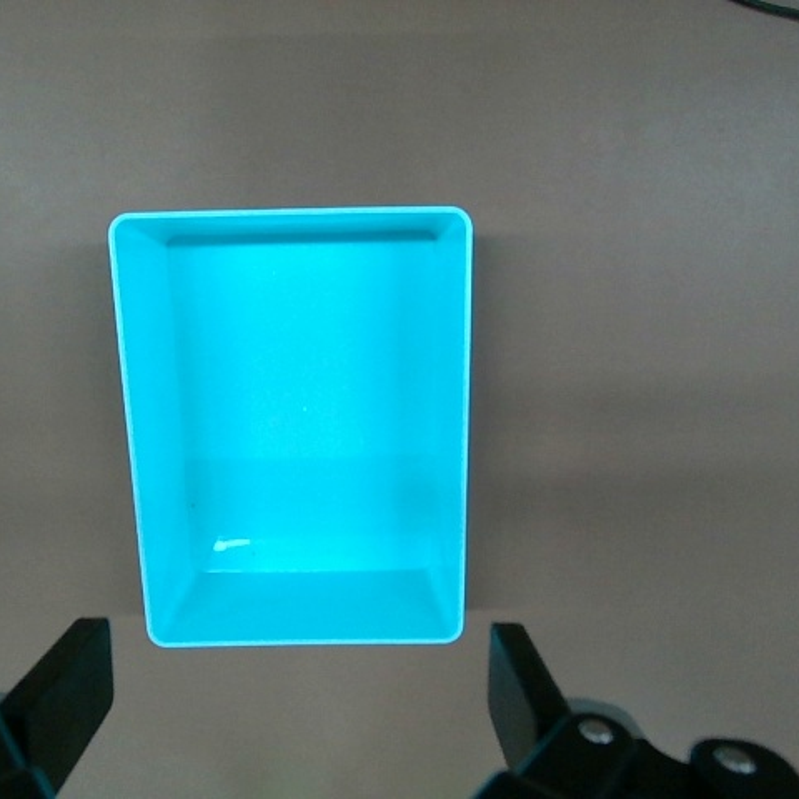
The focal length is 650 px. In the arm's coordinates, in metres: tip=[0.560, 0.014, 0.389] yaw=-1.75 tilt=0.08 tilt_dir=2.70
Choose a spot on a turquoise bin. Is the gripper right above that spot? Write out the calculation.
Turquoise bin: at (295, 342)
Where the gripper would land: (340, 387)
Offset right in the picture ≈ -0.036 m
Offset up in the picture ≈ 0.038 m
Picture right, in the arm's axes = (cos(yaw), sin(yaw)) = (cos(-1.75), sin(-1.75)) = (-0.178, -0.984)
Picture up, in the arm's axes = (-sin(yaw), cos(yaw)) = (0.984, -0.178)
Move = offset right × picture right + offset up × picture up = -0.036 × (-0.178, -0.984) + 0.038 × (0.984, -0.178) = (0.044, 0.029) m
New position = tip + move = (0.560, 0.014) + (0.044, 0.029) = (0.604, 0.043) m
Distance to move = √(0.044² + 0.029²) = 0.053 m
Lined up (within 0.02 m)? 0.053 ≥ 0.02, so no
